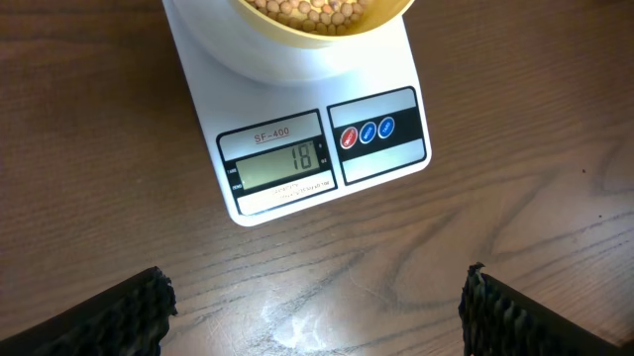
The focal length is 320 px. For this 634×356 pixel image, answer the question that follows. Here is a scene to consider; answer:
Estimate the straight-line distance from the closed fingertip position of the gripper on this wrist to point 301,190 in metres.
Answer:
0.122

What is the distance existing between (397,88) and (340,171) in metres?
0.071

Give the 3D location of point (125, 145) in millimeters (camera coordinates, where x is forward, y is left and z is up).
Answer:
(201, 122, 20)

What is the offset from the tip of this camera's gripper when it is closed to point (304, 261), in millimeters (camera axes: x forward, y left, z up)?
(136, 10, -26)

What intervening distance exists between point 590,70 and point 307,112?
0.936 ft

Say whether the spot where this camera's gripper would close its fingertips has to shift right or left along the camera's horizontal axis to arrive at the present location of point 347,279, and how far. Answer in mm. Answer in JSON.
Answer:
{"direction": "right", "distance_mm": 21}

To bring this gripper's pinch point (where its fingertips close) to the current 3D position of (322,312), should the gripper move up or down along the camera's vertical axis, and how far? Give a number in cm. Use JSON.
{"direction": "down", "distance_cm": 6.5}

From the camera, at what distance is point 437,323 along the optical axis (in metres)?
0.260

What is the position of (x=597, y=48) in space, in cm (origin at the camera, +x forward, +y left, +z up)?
(30.2, -26.4, 12.3)

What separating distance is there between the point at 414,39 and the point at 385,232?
0.154 meters

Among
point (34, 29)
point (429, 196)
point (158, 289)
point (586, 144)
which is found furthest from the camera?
point (586, 144)

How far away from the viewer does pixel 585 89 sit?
29.9cm

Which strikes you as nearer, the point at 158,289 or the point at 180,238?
the point at 158,289

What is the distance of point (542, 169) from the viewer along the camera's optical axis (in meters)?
0.286

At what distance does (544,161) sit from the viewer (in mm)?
287

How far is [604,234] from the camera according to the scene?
1.003 feet

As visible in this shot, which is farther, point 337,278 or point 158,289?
point 337,278

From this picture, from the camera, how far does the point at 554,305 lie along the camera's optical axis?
291 mm

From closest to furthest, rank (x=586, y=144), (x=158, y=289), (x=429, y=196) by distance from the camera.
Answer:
1. (x=158, y=289)
2. (x=429, y=196)
3. (x=586, y=144)

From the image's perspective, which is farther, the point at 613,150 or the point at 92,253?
the point at 613,150

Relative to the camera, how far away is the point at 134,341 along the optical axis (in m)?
0.082

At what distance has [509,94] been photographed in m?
0.277

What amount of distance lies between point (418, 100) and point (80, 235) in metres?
0.238

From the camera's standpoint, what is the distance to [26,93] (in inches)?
7.36

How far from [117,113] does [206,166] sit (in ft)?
0.205

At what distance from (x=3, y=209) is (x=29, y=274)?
4.1 cm

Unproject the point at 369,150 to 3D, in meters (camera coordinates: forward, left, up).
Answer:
(0.224, -0.035, 0.019)
